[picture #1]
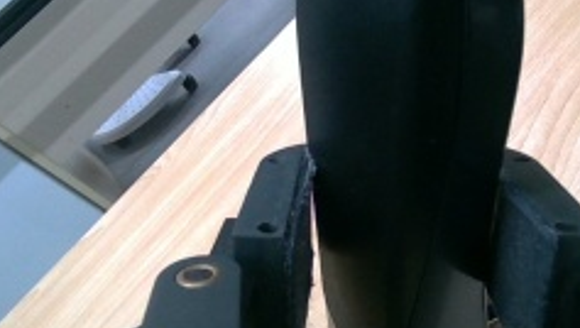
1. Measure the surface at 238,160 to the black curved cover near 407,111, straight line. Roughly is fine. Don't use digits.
forty-one centimetres
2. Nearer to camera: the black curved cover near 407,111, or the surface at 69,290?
the black curved cover near 407,111
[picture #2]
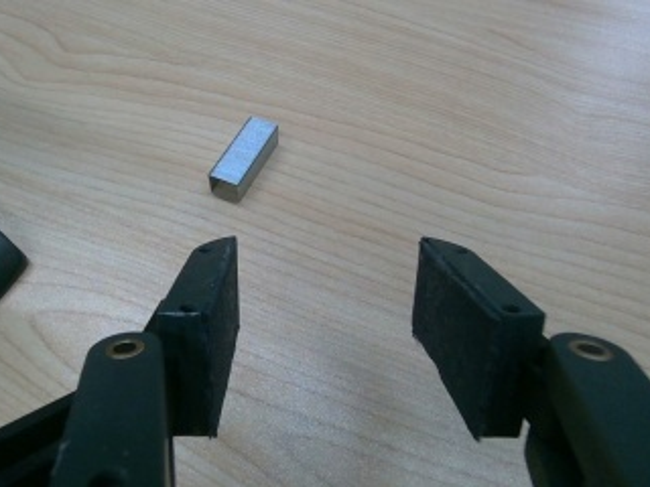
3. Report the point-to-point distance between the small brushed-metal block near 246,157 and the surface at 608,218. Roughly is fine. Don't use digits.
fourteen centimetres
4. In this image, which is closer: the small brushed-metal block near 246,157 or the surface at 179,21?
the small brushed-metal block near 246,157
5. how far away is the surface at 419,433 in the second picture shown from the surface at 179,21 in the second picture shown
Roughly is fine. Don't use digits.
twenty-two centimetres
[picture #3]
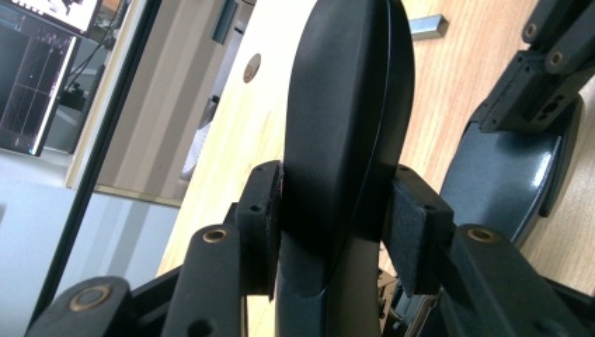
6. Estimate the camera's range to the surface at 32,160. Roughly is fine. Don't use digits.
one hundred forty centimetres
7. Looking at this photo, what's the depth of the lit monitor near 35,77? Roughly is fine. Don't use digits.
one hundred forty-three centimetres
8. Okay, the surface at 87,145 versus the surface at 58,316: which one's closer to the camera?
the surface at 58,316
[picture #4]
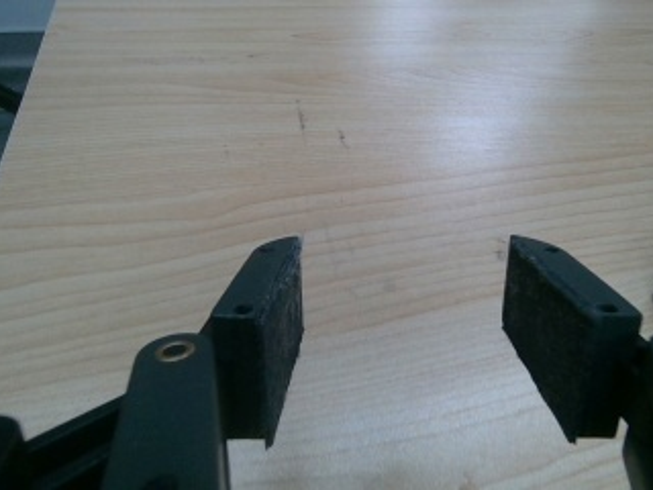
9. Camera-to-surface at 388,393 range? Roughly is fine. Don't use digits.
sixteen centimetres
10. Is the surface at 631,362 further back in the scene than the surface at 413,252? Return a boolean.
false
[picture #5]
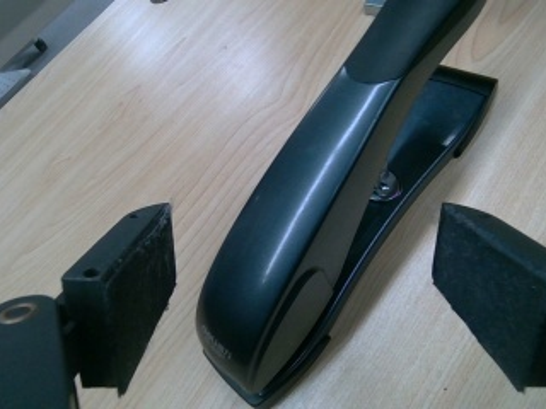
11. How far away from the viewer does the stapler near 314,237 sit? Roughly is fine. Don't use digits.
fifteen centimetres
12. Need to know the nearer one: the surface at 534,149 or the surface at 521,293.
the surface at 521,293
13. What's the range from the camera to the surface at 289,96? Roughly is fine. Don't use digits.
thirty centimetres
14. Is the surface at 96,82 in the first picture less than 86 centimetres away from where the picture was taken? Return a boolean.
false
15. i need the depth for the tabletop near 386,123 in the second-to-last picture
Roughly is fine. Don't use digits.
twenty-six centimetres
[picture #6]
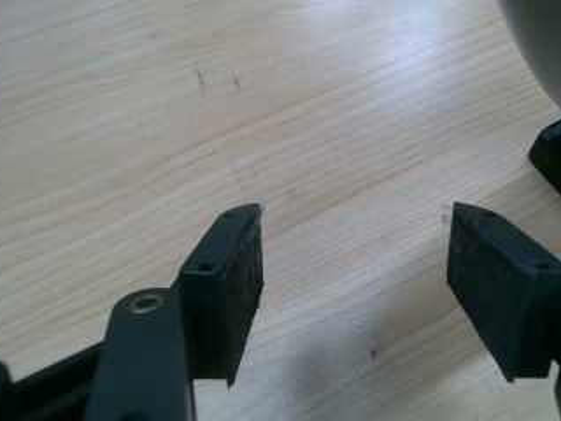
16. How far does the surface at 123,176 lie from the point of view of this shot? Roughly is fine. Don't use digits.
twenty-two centimetres
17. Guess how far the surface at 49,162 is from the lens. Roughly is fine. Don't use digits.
twenty-four centimetres
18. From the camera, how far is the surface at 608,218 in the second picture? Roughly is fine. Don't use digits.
eighteen centimetres
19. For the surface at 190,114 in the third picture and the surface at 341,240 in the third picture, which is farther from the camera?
the surface at 190,114 in the third picture
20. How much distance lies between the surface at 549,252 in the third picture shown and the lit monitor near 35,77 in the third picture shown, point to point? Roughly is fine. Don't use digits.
one hundred ninety-three centimetres
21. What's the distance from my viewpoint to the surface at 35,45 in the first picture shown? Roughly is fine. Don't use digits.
one hundred thirty-six centimetres
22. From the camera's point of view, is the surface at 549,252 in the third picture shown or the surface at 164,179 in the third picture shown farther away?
the surface at 164,179 in the third picture shown
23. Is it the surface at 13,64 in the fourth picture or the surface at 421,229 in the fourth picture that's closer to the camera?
the surface at 421,229 in the fourth picture
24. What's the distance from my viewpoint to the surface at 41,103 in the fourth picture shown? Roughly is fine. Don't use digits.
twenty-six centimetres
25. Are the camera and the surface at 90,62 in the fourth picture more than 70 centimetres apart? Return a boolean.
false
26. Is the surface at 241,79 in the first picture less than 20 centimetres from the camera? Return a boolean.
false
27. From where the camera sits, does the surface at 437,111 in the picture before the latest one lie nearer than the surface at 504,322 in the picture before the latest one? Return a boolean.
false
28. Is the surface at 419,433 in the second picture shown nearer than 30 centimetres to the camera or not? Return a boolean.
true
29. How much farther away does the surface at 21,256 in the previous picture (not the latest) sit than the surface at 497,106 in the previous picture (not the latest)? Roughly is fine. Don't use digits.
seven centimetres
